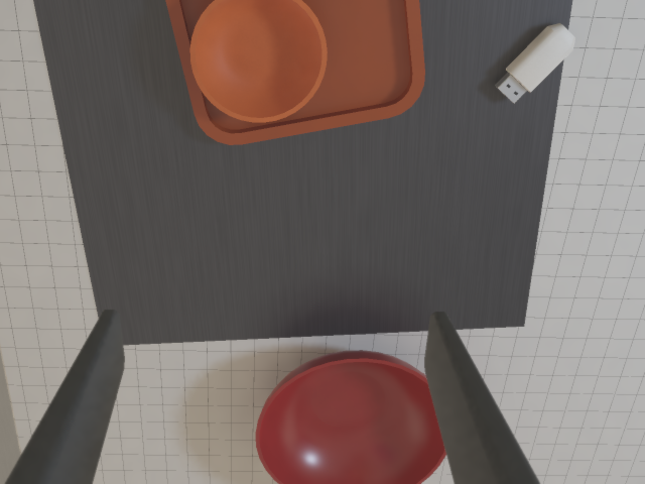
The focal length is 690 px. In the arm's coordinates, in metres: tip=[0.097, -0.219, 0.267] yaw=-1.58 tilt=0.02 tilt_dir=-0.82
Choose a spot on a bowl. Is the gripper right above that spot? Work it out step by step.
Bowl: at (258, 56)
Going straight down, the gripper lands at: (269, 42)
Offset right in the picture ≈ -0.007 m
Offset up in the picture ≈ -0.009 m
Picture right, in the arm's axes = (cos(yaw), sin(yaw)) = (cos(-1.58), sin(-1.58)) = (-0.009, -1.000)
Picture up, in the arm's axes = (-sin(yaw), cos(yaw)) = (1.000, -0.009)
Move = offset right * picture right + offset up * picture up = -0.007 * (-0.009, -1.000) + (-0.009) * (1.000, -0.009) = (-0.009, 0.007) m
Goal = tip + move = (0.097, -0.219) + (-0.009, 0.007) = (0.088, -0.212) m
Distance to move = sqrt((-0.009)^2 + 0.007^2) = 0.011 m
Lined up (within 0.02 m)? 0.011 < 0.02, so yes
